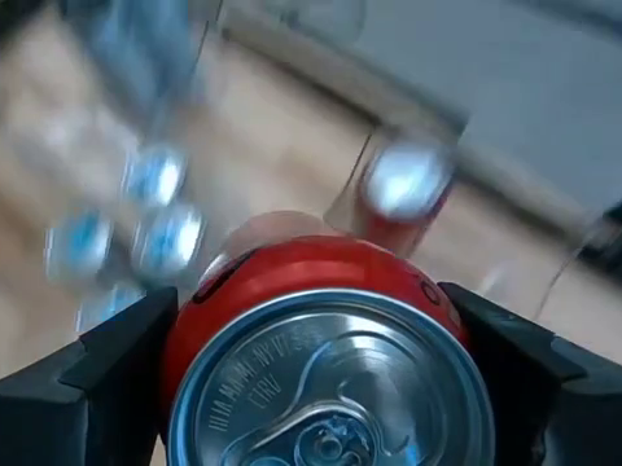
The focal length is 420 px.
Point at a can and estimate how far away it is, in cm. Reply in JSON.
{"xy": [320, 374], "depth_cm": 7.2}
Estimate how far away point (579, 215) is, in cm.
38.5
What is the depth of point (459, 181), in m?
0.424
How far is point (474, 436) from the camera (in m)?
0.071
